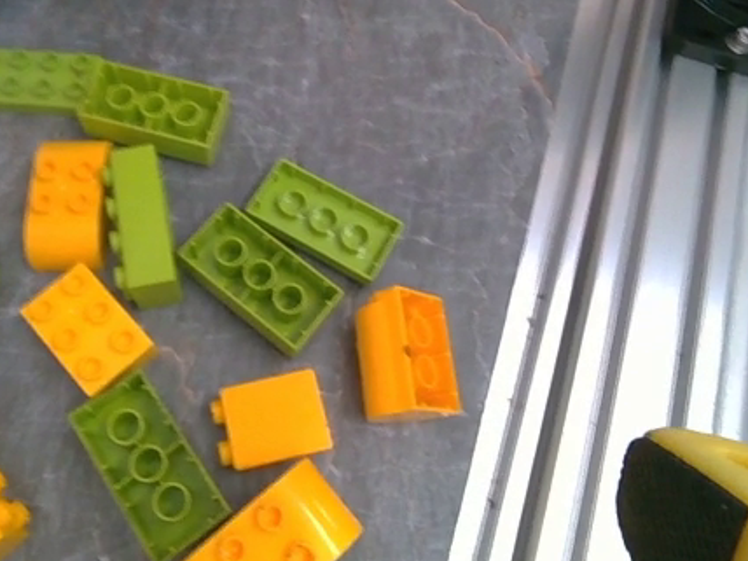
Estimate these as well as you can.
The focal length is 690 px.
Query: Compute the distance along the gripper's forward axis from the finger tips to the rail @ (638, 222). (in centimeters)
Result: 22.3 cm
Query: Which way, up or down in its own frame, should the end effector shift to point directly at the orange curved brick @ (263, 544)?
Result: down
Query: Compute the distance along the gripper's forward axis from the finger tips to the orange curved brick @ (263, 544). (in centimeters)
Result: 8.6 cm
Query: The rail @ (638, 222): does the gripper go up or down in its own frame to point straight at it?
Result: down
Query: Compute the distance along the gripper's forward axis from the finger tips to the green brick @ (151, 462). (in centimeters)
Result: 12.1 cm
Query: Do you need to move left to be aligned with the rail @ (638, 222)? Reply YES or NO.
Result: NO
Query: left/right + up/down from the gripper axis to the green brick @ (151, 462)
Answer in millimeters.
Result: left by 52 mm and down by 129 mm
